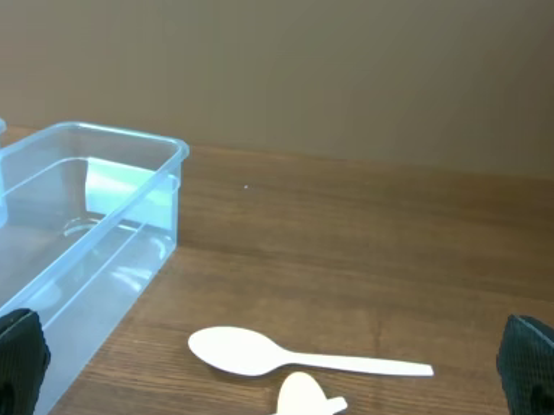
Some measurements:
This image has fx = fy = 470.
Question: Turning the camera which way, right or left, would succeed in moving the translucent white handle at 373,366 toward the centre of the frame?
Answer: Right

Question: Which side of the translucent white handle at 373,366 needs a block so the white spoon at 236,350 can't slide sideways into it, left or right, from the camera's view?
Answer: Left

